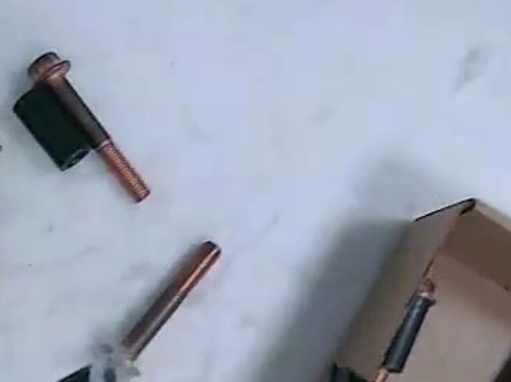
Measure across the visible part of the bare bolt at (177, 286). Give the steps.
True span ~ 6.1 cm
Edge pixels: (124, 351), (214, 243)
Span in the image = sqrt((214 - 124)**2 + (351 - 243)**2) = 141 px
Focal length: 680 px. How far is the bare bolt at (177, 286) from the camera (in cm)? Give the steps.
Distance = focal length * true span / span in the image = 680 * 6.1 / 141 = 29.4 cm
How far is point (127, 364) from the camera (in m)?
0.292
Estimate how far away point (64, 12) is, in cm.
31.0
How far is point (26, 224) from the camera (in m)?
0.297
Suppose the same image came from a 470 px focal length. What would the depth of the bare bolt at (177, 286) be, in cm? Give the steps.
Distance = focal length * true span / span in the image = 470 * 6.1 / 141 = 20.3 cm
